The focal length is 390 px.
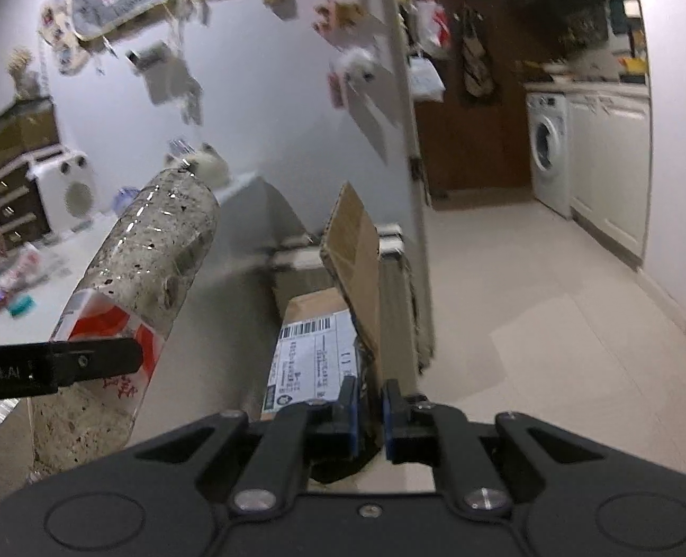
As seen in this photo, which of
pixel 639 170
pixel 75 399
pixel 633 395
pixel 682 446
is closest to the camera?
pixel 75 399

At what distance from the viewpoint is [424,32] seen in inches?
94.40

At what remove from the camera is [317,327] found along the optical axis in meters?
0.199

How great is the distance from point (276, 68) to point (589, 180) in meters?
1.796

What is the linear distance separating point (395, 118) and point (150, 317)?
0.945 meters

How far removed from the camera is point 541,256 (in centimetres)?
190.0

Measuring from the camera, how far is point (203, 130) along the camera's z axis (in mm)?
1050

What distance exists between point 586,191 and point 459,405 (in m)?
1.595

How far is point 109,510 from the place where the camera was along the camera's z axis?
0.153ft

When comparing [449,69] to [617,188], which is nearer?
[617,188]

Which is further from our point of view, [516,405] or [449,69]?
[449,69]

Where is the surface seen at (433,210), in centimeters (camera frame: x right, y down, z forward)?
(67.8, -51.3, 288.4)

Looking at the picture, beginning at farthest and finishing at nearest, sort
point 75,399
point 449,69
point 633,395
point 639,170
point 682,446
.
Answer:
point 449,69 → point 639,170 → point 633,395 → point 682,446 → point 75,399

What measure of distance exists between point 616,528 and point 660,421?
4.044ft

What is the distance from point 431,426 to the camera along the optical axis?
91mm

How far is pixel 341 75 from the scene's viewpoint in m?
0.921

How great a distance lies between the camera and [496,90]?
2654 mm

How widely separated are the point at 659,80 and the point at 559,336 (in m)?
1.111

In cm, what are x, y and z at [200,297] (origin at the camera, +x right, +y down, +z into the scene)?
(-24.5, 3.1, 64.4)

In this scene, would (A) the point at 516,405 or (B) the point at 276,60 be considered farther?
(A) the point at 516,405

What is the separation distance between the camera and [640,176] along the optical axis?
132.7 cm

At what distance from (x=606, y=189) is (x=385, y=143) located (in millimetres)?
1412

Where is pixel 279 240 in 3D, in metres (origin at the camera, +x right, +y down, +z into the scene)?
(-0.185, -0.110, 1.131)
